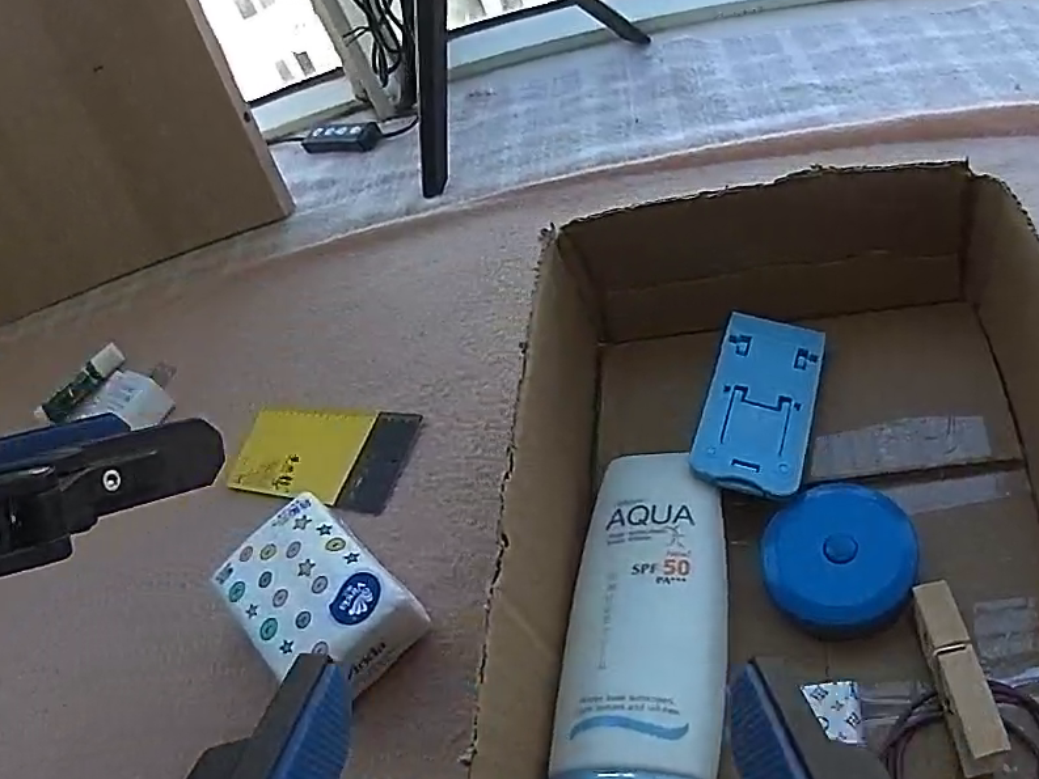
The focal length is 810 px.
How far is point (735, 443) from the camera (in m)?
0.258
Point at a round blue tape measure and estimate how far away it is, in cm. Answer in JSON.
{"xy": [841, 557], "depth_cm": 23.1}
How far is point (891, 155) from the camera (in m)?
0.355
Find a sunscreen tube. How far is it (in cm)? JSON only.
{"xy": [641, 655], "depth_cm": 21.4}
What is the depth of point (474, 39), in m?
0.554
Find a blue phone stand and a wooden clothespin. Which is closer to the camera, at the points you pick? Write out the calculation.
Blue phone stand: at (763, 406), depth ≈ 26.7 cm
Wooden clothespin: at (959, 661), depth ≈ 19.6 cm
Comparison: 19.6 < 26.7
Closer to the camera: wooden clothespin
